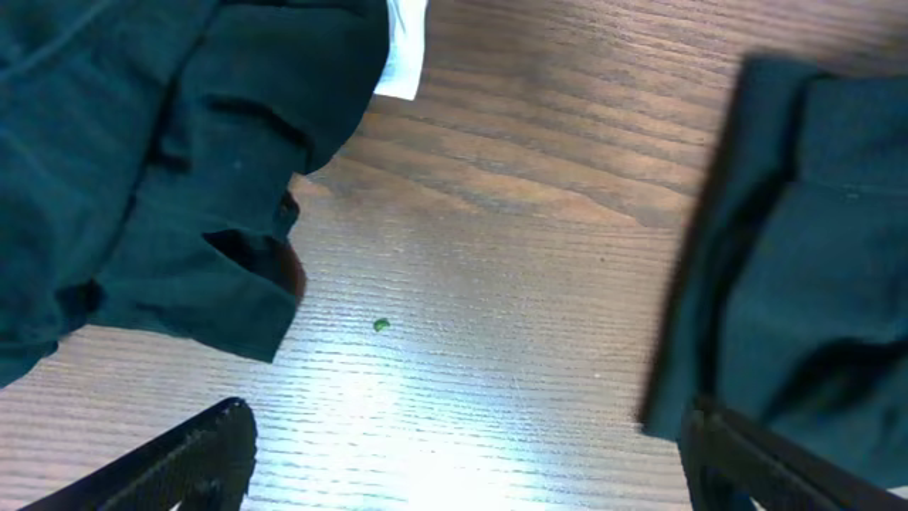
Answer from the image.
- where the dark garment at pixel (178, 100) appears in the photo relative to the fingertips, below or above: above
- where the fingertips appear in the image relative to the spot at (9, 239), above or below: below
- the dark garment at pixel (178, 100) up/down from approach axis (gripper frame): 4.7 cm up
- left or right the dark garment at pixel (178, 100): left
